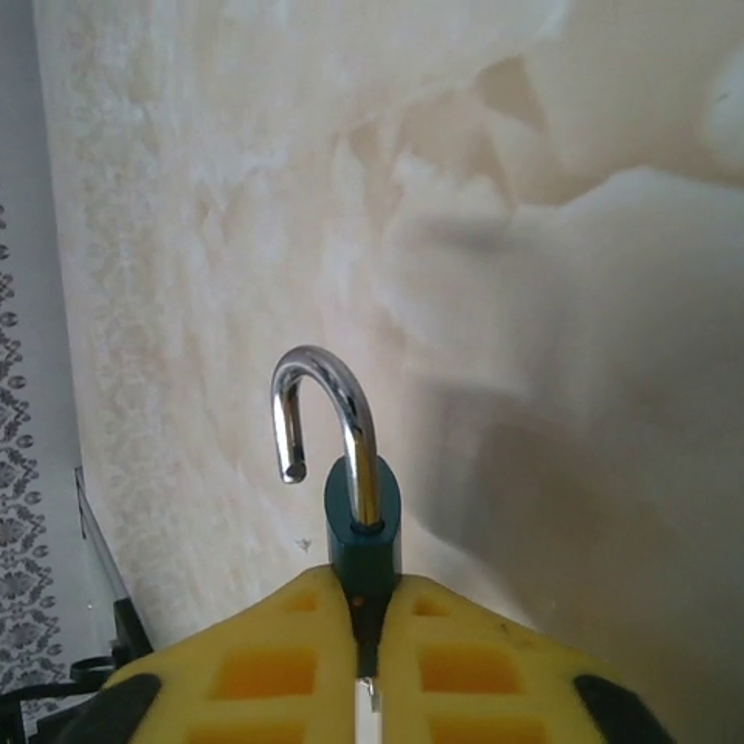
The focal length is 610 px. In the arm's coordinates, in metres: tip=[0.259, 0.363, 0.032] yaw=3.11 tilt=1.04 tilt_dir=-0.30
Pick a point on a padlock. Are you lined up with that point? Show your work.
Padlock: pixel (361, 535)
Going straight down, the gripper lands at: (473, 572)
Gap right in the picture ≈ 0.004 m
Gap up in the picture ≈ 0.014 m
Picture right, in the arm's axes = (cos(yaw), sin(yaw)) = (cos(3.11), sin(3.11)) = (-1.000, 0.032)
Picture up, in the arm's axes = (-sin(yaw), cos(yaw)) = (-0.032, -1.000)
Move = gap right · picture right + gap up · picture up = 0.004 · (-1.000, 0.032) + 0.014 · (-0.032, -1.000) = (-0.004, -0.014) m
Goal = tip + move = (0.259, 0.363) + (-0.004, -0.014) = (0.255, 0.349) m
Distance to move = √((-0.004)² + (-0.014)²) = 0.015 m
Lined up (within 0.02 m)? 0.015 < 0.02, so yes
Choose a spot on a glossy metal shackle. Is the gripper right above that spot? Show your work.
Glossy metal shackle: pixel (361, 448)
Going straight down, the gripper lands at: (473, 572)
Gap right in the picture ≈ 0.003 m
Gap up in the picture ≈ 0.027 m
Picture right, in the arm's axes = (cos(yaw), sin(yaw)) = (cos(3.11), sin(3.11)) = (-1.000, 0.032)
Picture up, in the arm's axes = (-sin(yaw), cos(yaw)) = (-0.032, -1.000)
Move = gap right · picture right + gap up · picture up = 0.003 · (-1.000, 0.032) + 0.027 · (-0.032, -1.000) = (-0.004, -0.027) m
Goal = tip + move = (0.259, 0.363) + (-0.004, -0.027) = (0.255, 0.336) m
Distance to move = √((-0.004)² + (-0.027)²) = 0.027 m
Lined up (within 0.02 m)? 0.027 ≥ 0.02, so no
